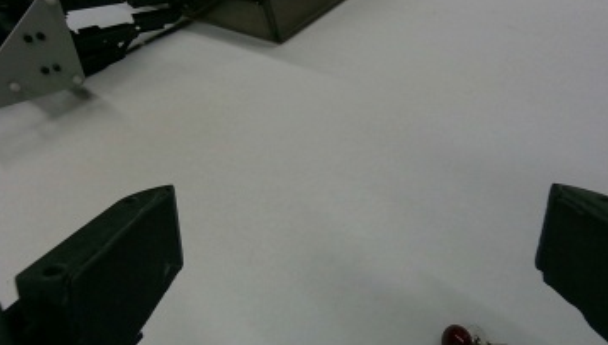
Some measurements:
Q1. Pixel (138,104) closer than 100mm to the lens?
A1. no

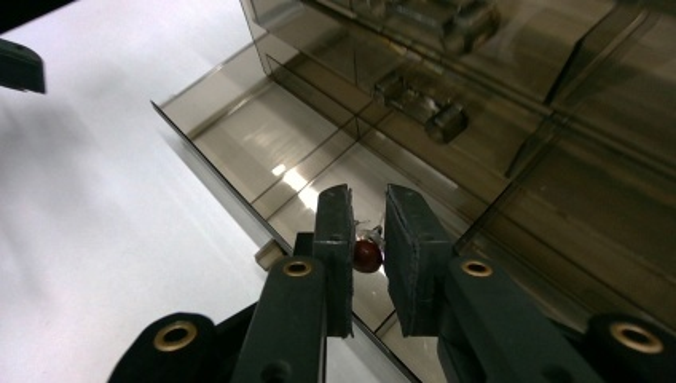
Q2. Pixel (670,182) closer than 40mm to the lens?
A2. no

